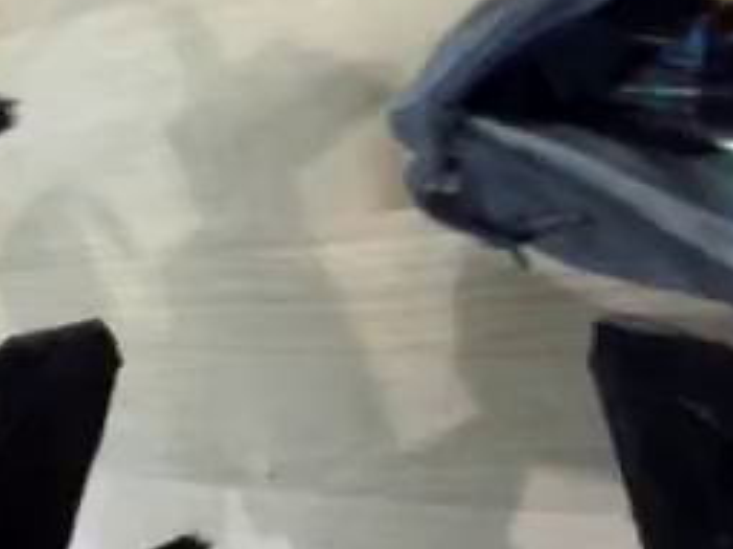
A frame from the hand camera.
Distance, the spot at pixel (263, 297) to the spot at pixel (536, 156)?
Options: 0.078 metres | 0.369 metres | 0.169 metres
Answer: 0.169 metres
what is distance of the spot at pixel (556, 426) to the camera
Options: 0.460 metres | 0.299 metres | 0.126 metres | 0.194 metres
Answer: 0.299 metres
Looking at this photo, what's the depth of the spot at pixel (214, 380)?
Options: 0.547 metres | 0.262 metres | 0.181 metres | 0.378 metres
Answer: 0.378 metres
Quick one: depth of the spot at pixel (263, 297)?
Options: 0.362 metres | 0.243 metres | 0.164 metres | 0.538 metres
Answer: 0.362 metres
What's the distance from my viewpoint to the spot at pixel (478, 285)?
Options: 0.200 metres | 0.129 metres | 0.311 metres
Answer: 0.311 metres
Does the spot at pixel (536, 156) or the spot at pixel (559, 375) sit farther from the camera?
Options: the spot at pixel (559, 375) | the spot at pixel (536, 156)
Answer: the spot at pixel (559, 375)
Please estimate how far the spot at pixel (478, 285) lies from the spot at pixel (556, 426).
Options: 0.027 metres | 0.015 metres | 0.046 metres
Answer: 0.046 metres
